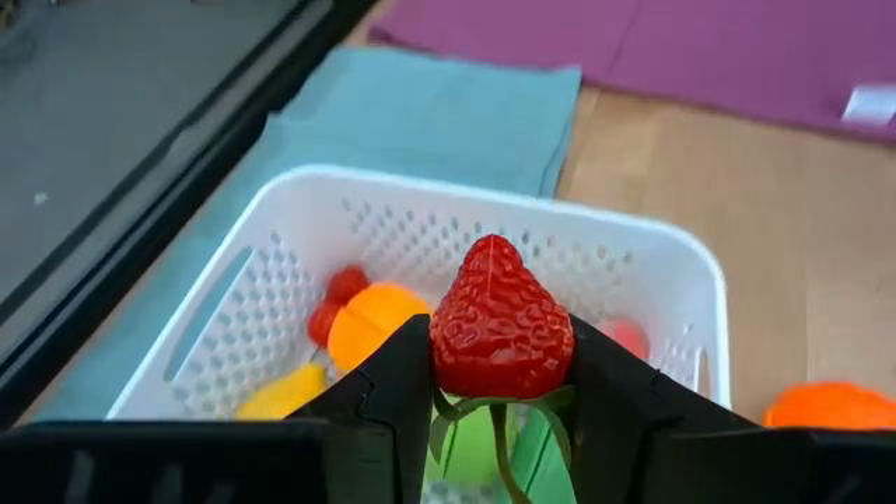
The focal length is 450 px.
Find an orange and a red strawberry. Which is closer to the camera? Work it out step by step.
Orange: pixel (829, 405), depth ≈ 18.4 cm
Red strawberry: pixel (499, 326), depth ≈ 8.4 cm
Compare the depths: 8.4 < 18.4
Closer to the camera: red strawberry
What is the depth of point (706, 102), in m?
0.332
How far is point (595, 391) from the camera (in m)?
0.074
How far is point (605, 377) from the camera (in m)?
0.072
